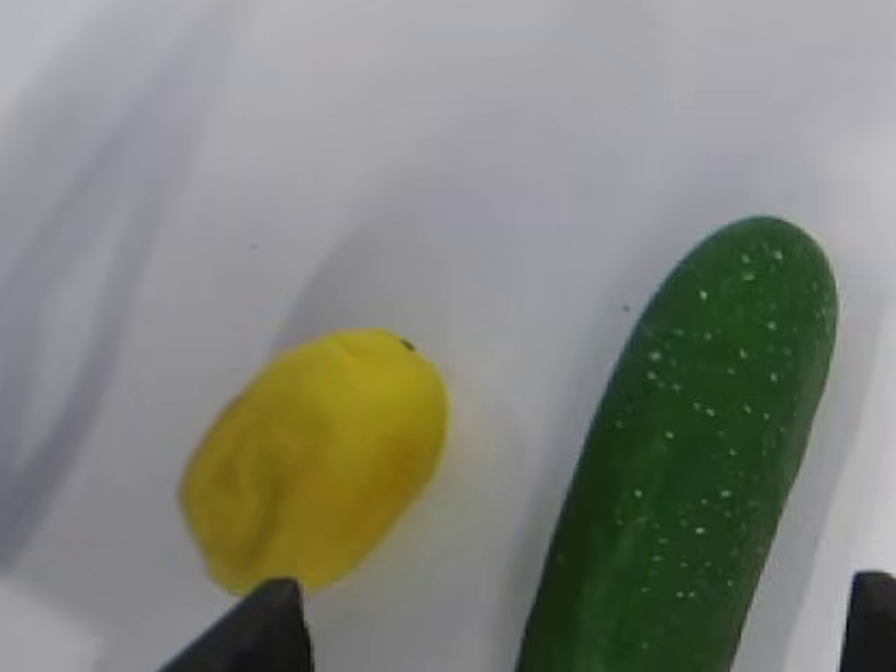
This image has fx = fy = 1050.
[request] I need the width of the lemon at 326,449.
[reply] 4.3 centimetres
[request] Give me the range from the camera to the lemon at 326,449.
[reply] 22.6 centimetres
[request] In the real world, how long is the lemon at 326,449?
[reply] 6.4 centimetres
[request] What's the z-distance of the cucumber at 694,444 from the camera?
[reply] 20.3 centimetres
